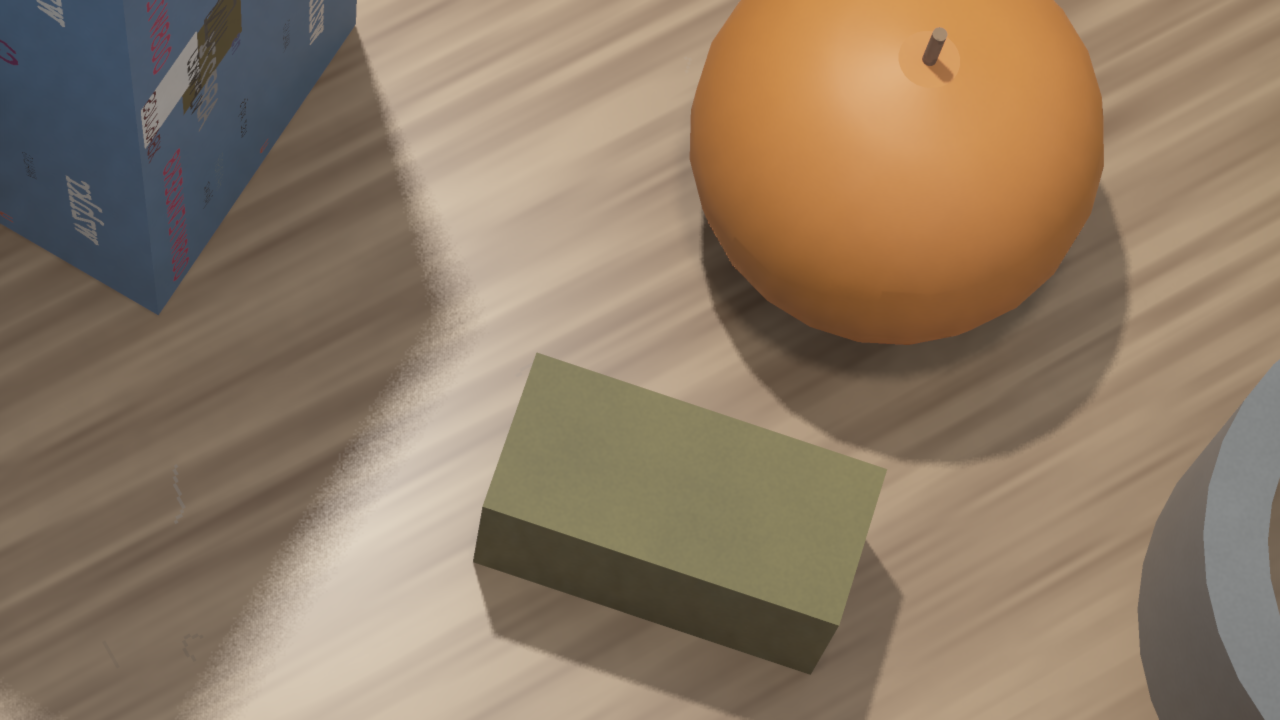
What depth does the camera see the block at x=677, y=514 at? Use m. 0.581
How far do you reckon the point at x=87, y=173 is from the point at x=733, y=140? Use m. 0.110
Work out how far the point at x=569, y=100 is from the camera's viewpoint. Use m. 0.642
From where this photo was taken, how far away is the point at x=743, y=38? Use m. 0.591
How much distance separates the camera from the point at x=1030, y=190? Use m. 0.581
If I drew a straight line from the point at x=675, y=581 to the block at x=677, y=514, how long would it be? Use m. 0.012
